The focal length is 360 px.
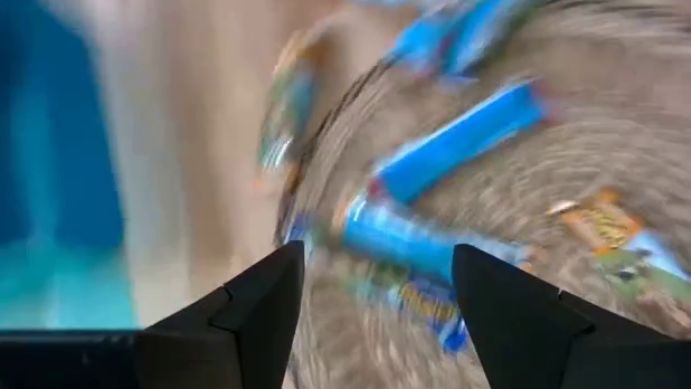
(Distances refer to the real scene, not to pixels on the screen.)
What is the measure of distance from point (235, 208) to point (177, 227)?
5.3cm

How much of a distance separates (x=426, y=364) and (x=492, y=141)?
0.514 ft

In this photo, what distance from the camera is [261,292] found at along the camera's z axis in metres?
0.072

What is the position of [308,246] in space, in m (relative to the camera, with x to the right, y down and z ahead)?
(-0.028, 0.038, 0.268)

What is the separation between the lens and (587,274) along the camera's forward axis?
0.222 metres

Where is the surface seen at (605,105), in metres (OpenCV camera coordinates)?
(0.176, -0.060, 0.240)

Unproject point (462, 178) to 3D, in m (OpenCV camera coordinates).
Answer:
(0.082, -0.011, 0.251)

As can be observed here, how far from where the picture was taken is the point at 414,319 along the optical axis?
0.789ft

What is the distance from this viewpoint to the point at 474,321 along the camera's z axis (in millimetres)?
90

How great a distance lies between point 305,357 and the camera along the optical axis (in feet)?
0.832

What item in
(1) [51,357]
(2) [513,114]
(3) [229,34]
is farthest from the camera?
(3) [229,34]

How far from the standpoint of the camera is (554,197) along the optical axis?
9.28 inches

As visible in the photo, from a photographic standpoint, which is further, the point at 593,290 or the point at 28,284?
the point at 28,284

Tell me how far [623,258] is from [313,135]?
224 mm

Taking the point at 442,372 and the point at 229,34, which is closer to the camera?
the point at 442,372

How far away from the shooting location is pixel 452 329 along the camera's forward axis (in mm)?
234

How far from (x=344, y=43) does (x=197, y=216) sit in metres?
0.185

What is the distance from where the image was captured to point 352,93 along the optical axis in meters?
0.285

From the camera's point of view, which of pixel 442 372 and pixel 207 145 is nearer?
pixel 442 372

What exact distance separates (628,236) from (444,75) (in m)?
0.160

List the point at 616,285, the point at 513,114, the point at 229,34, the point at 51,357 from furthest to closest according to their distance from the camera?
the point at 229,34, the point at 513,114, the point at 616,285, the point at 51,357

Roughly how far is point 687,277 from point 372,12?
0.906ft

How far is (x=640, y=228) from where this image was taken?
216mm
